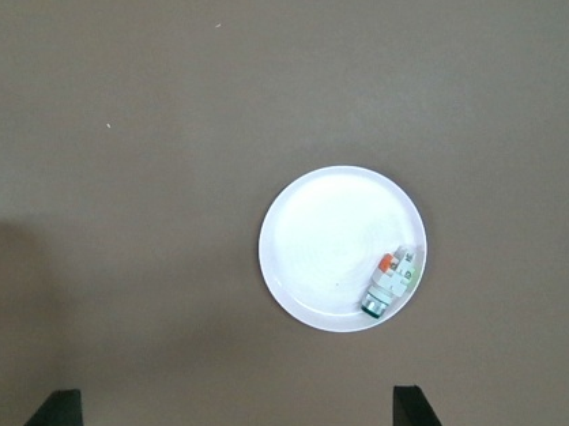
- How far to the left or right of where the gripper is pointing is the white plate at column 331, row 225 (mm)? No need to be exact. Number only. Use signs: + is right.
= 81
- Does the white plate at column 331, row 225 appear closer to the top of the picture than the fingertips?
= yes
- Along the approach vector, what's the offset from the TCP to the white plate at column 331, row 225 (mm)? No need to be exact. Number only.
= 432
